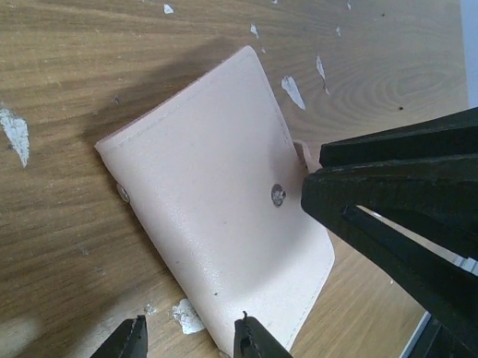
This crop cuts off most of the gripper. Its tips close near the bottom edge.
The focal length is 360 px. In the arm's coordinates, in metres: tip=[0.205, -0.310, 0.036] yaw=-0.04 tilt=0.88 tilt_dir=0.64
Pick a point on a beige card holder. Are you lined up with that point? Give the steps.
Beige card holder: at (198, 165)
Going straight down, the gripper lands at: (133, 323)
Gap right in the picture: about 0.013 m
Gap up in the picture: about 0.050 m
Picture right, in the arm's axes = (cos(yaw), sin(yaw)) = (cos(-0.04), sin(-0.04)) = (0.999, -0.040)
Picture up, in the arm's axes = (-sin(yaw), cos(yaw)) = (0.040, 0.999)
Move = gap right * picture right + gap up * picture up = 0.013 * (0.999, -0.040) + 0.050 * (0.040, 0.999) = (0.015, 0.049) m
New position = tip + move = (0.205, -0.310) + (0.015, 0.049) = (0.220, -0.261) m
Distance to move = sqrt(0.015^2 + 0.049^2) = 0.051 m
Lined up (within 0.02 m)? 0.051 >= 0.02, so no
